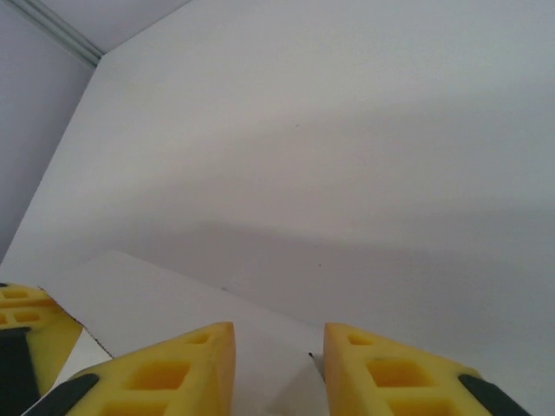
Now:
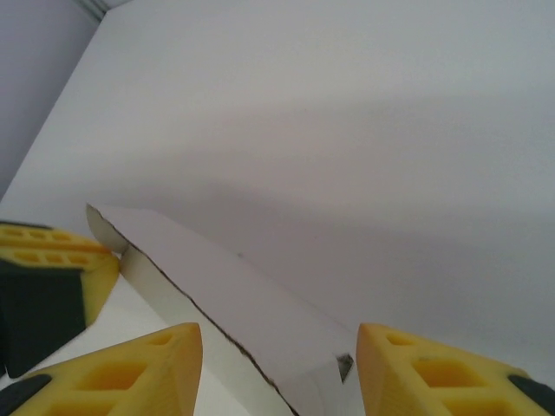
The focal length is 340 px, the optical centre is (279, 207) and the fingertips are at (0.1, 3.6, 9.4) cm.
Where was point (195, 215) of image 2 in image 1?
[189, 252]
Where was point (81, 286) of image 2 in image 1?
[29, 348]
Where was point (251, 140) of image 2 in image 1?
[244, 165]
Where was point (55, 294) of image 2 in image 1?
out of view
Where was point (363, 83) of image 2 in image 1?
[359, 88]
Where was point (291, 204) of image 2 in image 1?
[290, 230]
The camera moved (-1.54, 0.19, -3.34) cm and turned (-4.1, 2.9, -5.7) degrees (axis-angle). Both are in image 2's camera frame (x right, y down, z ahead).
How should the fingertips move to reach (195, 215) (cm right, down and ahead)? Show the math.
Match in image 1: (189, 252)
Lens distortion: small
With the camera's turn undone = (189, 252) rotated by (4.1, -2.9, 5.7) degrees = (168, 218)
Parallax in x = 168 - 195 = -27 px
Pixels from centre = 168 - 279 = -111 px
Depth = (focal length · move right - pixels from centre · move ahead) / parallax = (340 · (-1.54) - (-111) · (-3.34)) / (-27) = (-523.6 - 370.74) / (-27) = -894.34 / (-27) = 33.1 cm
Right of the camera = (x - centre x) · depth / focal length = (195 - 279) · 33.1 / 340 = -8.2 cm
Down from the camera = (y - centre y) · depth / focal length = (215 - 207) · 33.1 / 340 = 0.8 cm
From the fingertips = (right, down, depth) - fingertips = (-8.2, 0.8, 33.1) - (0.1, 3.6, 9.4) = (-8.3, -2.8, 23.7) cm
Between the fingers? no
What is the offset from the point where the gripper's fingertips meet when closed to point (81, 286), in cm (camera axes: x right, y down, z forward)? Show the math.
Match in image 1: (29, 348)
Lens distortion: small
With the camera's turn undone = (29, 348) rotated by (4.1, -2.9, 5.7) degrees = (-4, 299)
Parallax in x = -4 - 81 = -85 px
Pixels from centre = -4 - 279 = -283 px
Depth = (focal length · move right - pixels from centre · move ahead) / parallax = (340 · (-1.54) - (-283) · (-3.34)) / (-85) = (-523.6 - 945.22) / (-85) = -1468.82 / (-85) = 17.3 cm
Right of the camera = (x - centre x) · depth / focal length = (81 - 279) · 17.3 / 340 = -10.1 cm
Down from the camera = (y - centre y) · depth / focal length = (286 - 207) · 17.3 / 340 = 4.0 cm
From the fingertips = (right, down, depth) - fingertips = (-10.1, 4.0, 17.3) - (0.1, 3.6, 9.4) = (-10.2, 0.4, 7.9) cm
Between the fingers? no
